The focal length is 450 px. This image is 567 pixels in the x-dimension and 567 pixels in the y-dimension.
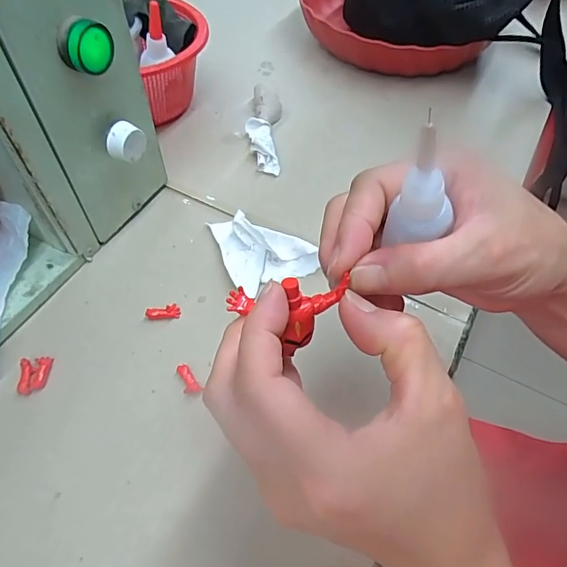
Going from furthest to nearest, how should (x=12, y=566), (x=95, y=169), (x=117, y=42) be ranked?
(x=95, y=169), (x=117, y=42), (x=12, y=566)

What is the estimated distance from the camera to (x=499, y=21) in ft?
1.440

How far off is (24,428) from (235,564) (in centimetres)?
15.0

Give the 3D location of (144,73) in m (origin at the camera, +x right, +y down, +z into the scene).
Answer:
(-0.116, -0.175, 0.377)

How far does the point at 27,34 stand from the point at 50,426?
0.726ft

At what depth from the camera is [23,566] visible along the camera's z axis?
0.232 meters

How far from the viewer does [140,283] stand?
0.339 metres

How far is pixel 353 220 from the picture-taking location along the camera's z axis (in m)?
0.182

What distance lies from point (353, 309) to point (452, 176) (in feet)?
0.231

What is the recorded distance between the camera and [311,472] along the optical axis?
140 mm

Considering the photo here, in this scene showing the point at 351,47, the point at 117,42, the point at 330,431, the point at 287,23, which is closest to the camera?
the point at 330,431

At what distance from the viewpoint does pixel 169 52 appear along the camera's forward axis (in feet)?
1.334

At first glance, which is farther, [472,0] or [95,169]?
[472,0]

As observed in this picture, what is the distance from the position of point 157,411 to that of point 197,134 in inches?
10.64

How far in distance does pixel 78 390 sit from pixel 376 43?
0.421 meters

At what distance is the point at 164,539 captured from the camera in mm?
241

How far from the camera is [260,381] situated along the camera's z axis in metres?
0.149

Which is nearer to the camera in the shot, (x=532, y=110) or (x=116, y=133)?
(x=116, y=133)

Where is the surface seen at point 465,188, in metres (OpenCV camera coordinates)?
(0.074, -0.039, 0.185)

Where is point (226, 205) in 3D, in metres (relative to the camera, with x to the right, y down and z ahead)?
(-0.048, -0.066, 0.383)

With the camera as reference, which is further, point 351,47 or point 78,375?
point 351,47

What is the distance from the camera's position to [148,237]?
0.362 m

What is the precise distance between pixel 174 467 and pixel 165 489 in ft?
0.041
